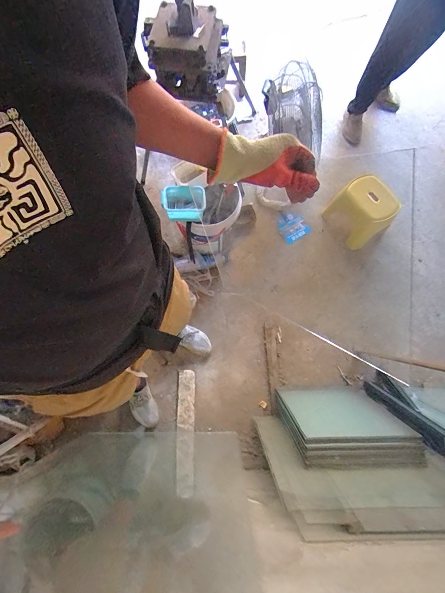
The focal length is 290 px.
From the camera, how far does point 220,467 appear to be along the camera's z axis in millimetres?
1333

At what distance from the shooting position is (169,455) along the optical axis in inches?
52.63

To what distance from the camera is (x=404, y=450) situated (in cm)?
96.9

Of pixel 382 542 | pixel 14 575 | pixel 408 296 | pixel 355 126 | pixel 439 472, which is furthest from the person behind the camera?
pixel 355 126

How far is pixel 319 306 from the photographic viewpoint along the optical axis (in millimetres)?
1561

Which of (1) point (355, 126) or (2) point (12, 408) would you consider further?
(1) point (355, 126)

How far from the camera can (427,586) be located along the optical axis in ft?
1.871

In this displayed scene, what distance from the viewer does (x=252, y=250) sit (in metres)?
1.645

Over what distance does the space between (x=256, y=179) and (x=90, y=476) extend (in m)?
1.419

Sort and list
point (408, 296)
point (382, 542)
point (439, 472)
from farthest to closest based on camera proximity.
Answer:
point (408, 296) > point (439, 472) > point (382, 542)

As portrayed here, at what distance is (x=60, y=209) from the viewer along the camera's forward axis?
237mm

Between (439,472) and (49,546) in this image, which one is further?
(49,546)

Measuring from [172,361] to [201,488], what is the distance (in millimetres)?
590

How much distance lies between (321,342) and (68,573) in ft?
4.627

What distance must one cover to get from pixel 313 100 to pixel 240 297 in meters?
1.142

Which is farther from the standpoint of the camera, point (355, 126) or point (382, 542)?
point (355, 126)

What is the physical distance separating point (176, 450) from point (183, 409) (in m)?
0.180

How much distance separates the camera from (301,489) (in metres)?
0.866

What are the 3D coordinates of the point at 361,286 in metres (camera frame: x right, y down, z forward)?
(0.749, -0.056, 1.570)

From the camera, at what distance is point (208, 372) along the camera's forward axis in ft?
4.804

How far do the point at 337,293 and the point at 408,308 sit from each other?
0.379 meters

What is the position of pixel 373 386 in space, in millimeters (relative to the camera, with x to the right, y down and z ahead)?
(719, 430, 1388)

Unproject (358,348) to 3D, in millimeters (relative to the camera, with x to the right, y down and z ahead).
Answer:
(667, 255, 1422)
